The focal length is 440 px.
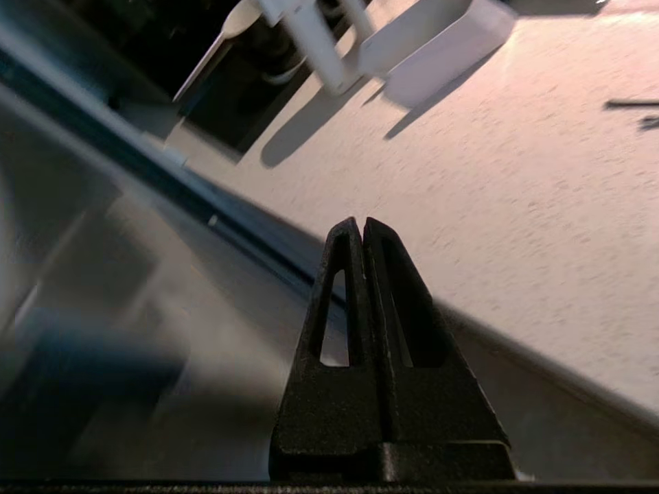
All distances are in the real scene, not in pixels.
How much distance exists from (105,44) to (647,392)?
2.913ft

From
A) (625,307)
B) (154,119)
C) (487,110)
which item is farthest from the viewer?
(154,119)

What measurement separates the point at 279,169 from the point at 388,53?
0.652ft

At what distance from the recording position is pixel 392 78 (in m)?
0.489

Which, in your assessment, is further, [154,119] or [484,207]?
[154,119]

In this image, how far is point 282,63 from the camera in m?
0.709

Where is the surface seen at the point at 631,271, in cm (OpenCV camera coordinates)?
(22.5, 1.8, 33.6)

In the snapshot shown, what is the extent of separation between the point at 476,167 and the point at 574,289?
155 mm

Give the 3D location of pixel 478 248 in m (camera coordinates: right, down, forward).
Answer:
(0.133, 0.001, 0.403)

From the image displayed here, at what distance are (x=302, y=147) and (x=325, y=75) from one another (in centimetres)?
9.9

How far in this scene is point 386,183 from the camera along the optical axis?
0.493 meters

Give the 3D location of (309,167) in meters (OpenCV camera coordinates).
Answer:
(-0.027, -0.101, 0.572)

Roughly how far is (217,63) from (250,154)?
331mm

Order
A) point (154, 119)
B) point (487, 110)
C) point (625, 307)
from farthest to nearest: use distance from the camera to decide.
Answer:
point (154, 119), point (487, 110), point (625, 307)

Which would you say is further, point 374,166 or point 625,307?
point 374,166

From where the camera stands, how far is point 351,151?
54.9 cm

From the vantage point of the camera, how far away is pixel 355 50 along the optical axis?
2.048ft

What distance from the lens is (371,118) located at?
0.560 meters

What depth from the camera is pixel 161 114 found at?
880 millimetres

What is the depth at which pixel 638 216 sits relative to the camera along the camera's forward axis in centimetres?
35.3

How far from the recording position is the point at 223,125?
2.413ft

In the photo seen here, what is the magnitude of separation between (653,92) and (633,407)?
0.277 metres

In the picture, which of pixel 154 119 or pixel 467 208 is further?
pixel 154 119
